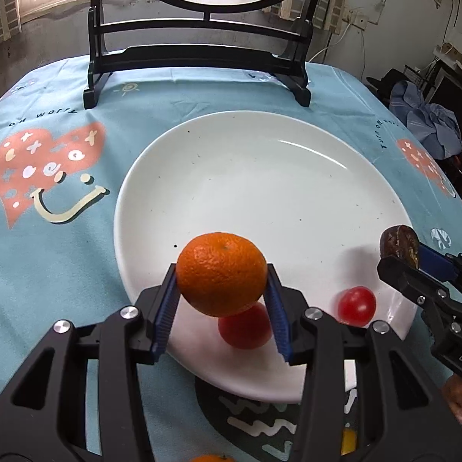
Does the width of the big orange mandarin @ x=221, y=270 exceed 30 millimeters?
Yes
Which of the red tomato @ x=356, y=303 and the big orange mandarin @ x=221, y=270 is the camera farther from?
The red tomato
